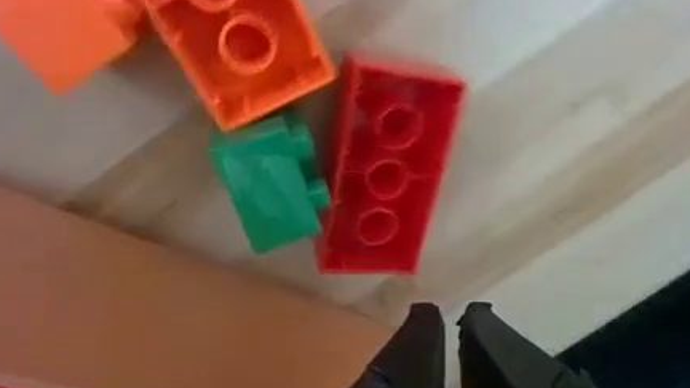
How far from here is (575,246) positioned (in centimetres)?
20.6

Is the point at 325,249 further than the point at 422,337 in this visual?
Yes

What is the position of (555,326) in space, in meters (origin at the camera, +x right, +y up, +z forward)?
(0.097, -0.061, 0.226)

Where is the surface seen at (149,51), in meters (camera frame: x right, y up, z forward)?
(-0.050, 0.037, 0.144)

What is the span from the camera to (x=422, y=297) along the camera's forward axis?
0.202 m

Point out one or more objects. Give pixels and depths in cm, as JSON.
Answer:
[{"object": "orange block", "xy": [218, 23], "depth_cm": 12.4}]

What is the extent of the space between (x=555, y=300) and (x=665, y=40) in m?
0.113

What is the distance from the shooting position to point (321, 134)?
15.3 cm

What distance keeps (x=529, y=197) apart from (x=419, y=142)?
0.219 ft

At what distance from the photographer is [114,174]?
15.8cm

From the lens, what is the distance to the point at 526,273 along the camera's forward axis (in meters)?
0.208

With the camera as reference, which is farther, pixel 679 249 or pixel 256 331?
pixel 679 249

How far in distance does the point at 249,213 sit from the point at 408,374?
0.257ft

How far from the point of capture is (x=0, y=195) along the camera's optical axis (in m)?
0.149

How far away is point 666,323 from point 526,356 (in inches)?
8.49

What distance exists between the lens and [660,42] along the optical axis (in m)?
0.170

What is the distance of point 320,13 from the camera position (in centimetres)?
14.8

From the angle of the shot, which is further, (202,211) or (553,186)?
(553,186)
